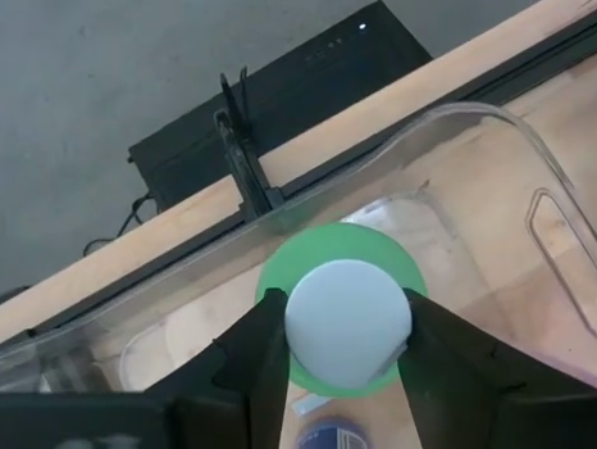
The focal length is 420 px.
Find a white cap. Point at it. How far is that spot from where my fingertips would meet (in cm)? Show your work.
Where the fingertips would meet: at (347, 307), depth: about 11.0 cm
White cap: at (347, 325), depth: about 8.8 cm
Ahead = object depth - fingertip depth = 8.8 - 11.0 = -2.2 cm
Right of the fingertips: about -0.2 cm
Down from the fingertips: about 0.0 cm
Distance = sqrt(ahead^2 + right^2 + down^2) = sqrt((-2.2)^2 + (-0.2)^2 + 0.0^2) = 2.2 cm
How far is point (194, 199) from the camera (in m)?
0.254
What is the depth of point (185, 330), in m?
0.258
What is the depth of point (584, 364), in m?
0.240
